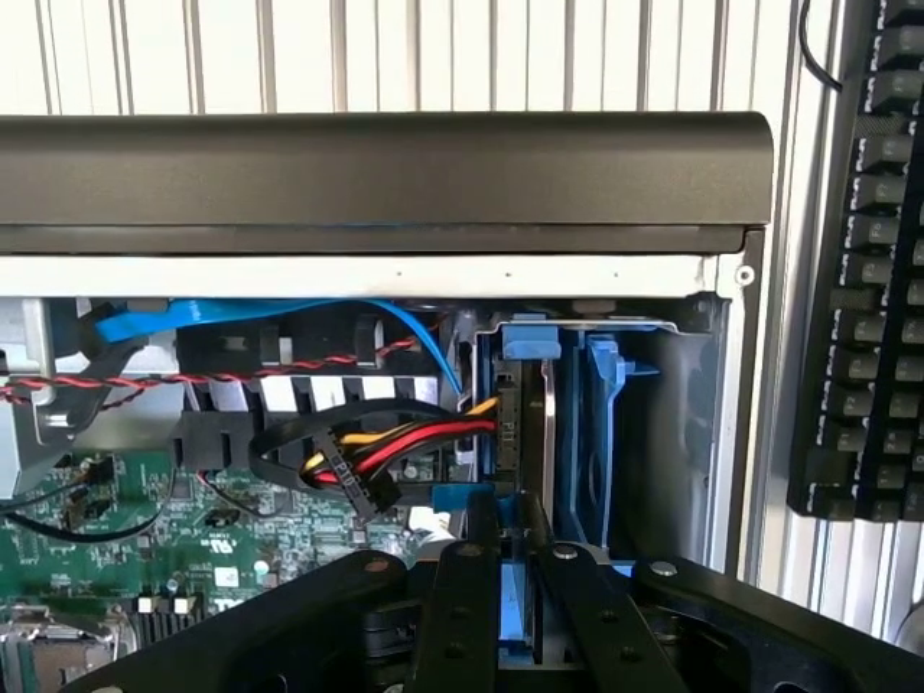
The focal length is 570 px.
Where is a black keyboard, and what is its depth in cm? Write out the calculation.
Pixel: (858, 451)
Opposite edges: (856, 77), (856, 517)
Apparent size = 517 - 77 = 440 px
Physical size: about 22.8 cm
Distance = focal length * physical size / apparent size = 570 * 22.8 / 440 = 29.5 cm
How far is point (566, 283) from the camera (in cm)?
14.8
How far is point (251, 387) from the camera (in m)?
0.231
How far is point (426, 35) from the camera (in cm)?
30.2
